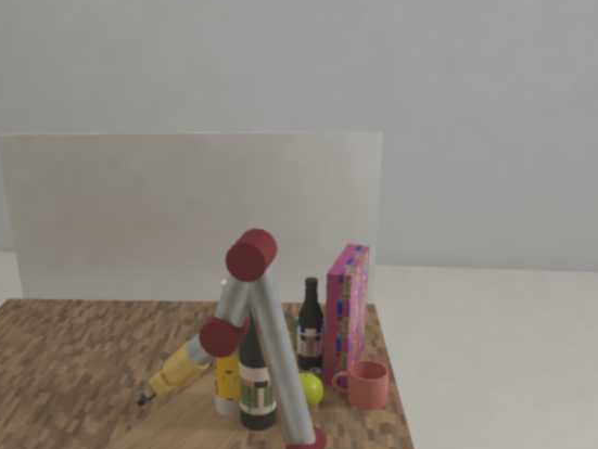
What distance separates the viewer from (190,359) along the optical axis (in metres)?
0.966

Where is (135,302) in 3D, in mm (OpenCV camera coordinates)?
(-503, 238, 1850)

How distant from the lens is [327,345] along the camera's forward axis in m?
1.407

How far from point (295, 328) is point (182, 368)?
2.495 feet

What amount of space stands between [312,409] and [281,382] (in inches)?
17.01

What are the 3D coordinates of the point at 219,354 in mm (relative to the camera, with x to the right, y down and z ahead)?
(-122, 200, 936)

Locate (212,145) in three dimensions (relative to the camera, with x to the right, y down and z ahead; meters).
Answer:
(-0.259, -0.234, 1.838)

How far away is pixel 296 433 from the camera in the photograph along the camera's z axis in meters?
0.972

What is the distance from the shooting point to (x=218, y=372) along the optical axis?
1287mm

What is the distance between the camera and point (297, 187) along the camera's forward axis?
1.879 metres

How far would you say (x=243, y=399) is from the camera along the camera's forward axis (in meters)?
1.255

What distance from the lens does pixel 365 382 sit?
4.356ft

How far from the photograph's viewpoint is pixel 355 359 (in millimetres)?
1504

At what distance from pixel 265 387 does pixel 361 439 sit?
0.736ft

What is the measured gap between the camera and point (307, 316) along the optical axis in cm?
145.2

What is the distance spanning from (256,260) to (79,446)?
638 millimetres
